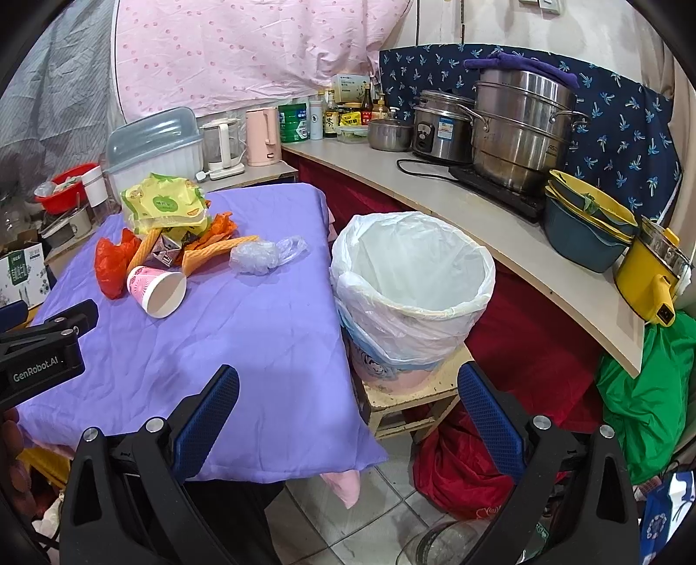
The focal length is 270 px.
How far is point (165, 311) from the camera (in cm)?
31.1
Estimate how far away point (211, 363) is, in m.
0.271
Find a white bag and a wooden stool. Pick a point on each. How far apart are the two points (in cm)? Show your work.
White bag: at (412, 283), depth ≈ 55.1 cm
Wooden stool: at (438, 391), depth ≈ 50.4 cm
Difference across the image ≈ 22.6 cm
Depth difference = 55.1 - 50.4 = 4.7 cm
Total distance = √(difference across the image² + depth difference²) = √(22.6² + 4.7²) = 23.1 cm
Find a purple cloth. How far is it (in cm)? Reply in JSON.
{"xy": [296, 422], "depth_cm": 23.5}
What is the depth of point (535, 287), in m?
0.360
